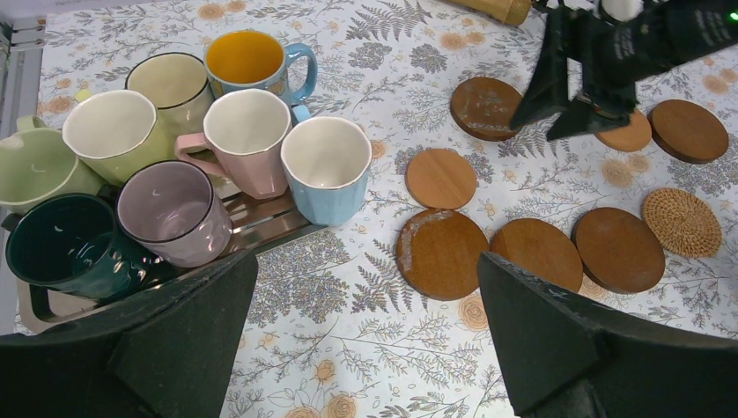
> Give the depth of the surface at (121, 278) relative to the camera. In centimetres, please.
37.5 cm
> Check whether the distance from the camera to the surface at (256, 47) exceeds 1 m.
Nope
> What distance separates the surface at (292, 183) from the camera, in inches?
13.8 in
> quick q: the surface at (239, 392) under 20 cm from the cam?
Nope
